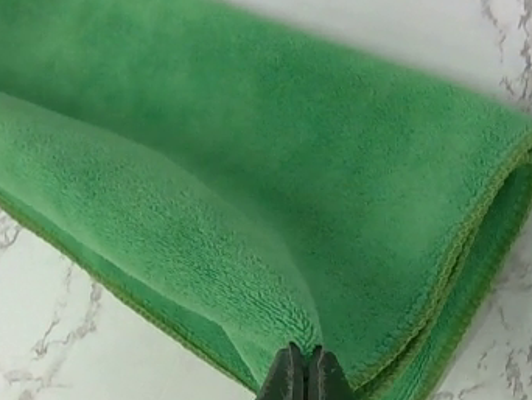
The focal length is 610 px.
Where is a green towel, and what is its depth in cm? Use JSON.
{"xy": [268, 185], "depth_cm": 23.4}
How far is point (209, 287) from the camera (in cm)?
16.4
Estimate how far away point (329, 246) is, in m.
0.213
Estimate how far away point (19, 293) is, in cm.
33.1
